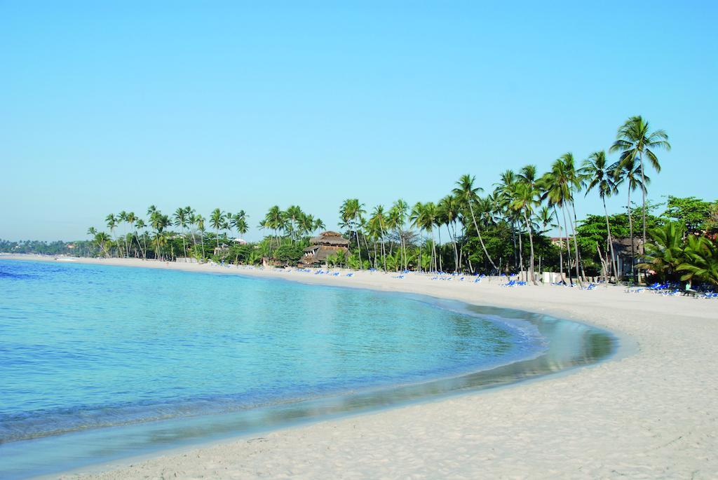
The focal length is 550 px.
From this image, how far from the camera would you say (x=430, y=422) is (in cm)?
704

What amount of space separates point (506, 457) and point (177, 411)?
5094mm

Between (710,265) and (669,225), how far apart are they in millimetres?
4418

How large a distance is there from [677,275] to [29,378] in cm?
3446

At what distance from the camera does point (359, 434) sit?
6.50 m

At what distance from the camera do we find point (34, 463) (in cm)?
577

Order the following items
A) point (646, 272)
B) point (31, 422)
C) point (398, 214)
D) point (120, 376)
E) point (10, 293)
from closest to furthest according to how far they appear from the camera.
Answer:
point (31, 422), point (120, 376), point (10, 293), point (646, 272), point (398, 214)

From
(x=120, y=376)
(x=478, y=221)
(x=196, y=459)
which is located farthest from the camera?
(x=478, y=221)

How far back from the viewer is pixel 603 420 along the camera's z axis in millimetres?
6859

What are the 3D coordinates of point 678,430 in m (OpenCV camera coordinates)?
(3.66, 2.19, 6.32)

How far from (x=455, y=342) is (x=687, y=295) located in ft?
62.3

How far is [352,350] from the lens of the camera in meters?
14.7

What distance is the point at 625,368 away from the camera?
420 inches

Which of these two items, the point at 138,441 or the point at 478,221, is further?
the point at 478,221

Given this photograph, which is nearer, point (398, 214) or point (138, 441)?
point (138, 441)

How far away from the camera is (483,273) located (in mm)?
63250

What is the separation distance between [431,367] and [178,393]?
18.0ft

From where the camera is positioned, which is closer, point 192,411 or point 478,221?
point 192,411

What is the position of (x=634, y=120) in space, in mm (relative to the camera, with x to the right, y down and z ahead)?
(19362, -8365, 38688)

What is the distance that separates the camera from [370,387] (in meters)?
10.1

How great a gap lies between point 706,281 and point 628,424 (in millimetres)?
27598

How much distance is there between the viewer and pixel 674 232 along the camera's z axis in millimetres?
31703

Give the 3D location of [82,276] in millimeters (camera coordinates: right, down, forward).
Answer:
(-31390, 4138, 62562)
